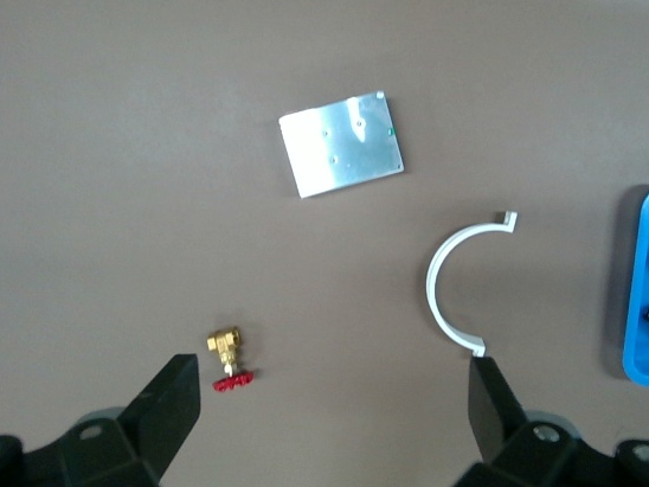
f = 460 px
To centre the white curved clip in the frame, would a right or left pan of the camera help?
Answer: Right.
To set a cup down right next to the white curved clip, which side of the image should it go on, right or left?
Answer: Right.
